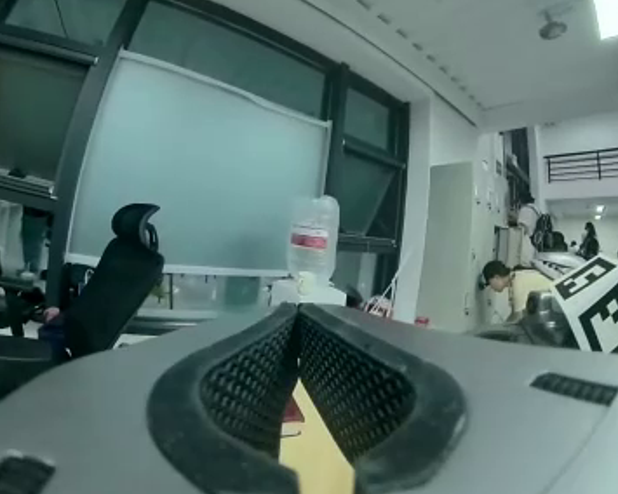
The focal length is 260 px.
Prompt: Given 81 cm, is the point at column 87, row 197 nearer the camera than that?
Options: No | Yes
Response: No

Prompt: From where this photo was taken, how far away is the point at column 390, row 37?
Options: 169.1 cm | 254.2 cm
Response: 169.1 cm

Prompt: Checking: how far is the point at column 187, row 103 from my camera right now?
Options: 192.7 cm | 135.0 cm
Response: 135.0 cm

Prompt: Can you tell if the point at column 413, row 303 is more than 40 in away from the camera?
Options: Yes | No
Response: Yes

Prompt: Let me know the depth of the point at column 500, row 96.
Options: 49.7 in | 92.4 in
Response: 92.4 in

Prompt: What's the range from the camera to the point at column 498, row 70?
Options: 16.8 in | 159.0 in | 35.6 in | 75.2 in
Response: 75.2 in

